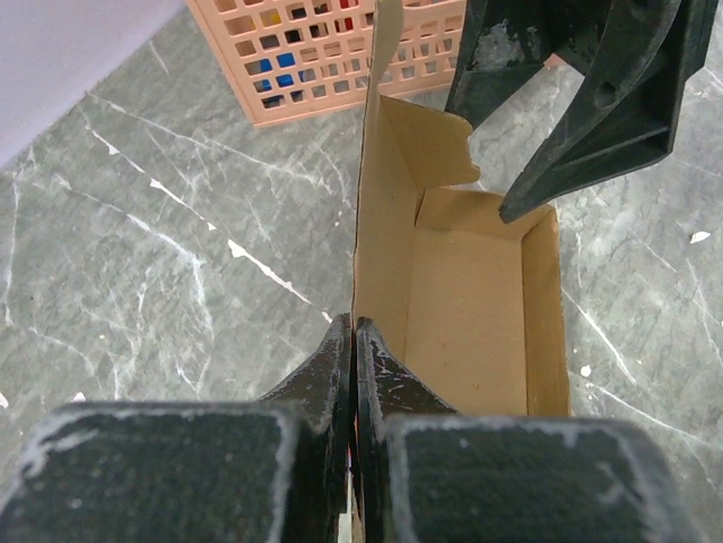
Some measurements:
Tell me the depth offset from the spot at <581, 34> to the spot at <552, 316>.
91 millimetres
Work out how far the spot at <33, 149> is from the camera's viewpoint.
473 millimetres
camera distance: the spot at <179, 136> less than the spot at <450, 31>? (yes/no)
No
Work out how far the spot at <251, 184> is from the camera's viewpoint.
416 millimetres
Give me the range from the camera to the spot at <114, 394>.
359 millimetres
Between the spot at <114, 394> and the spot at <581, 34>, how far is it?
400 millimetres
